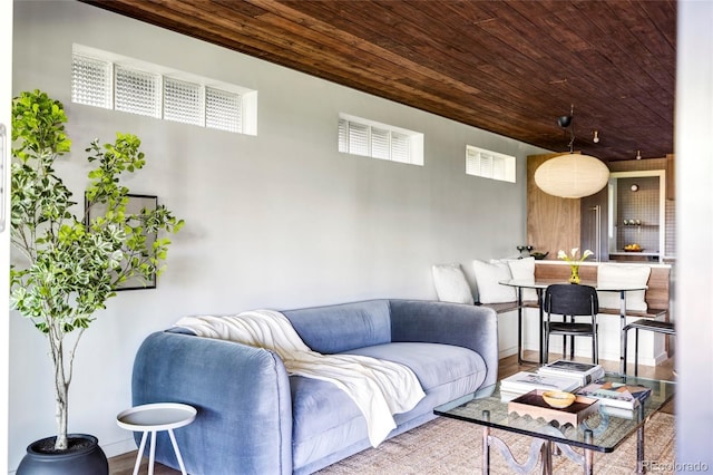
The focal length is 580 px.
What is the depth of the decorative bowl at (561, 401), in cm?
263.5
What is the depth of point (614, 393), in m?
2.908
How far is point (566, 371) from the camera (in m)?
3.254
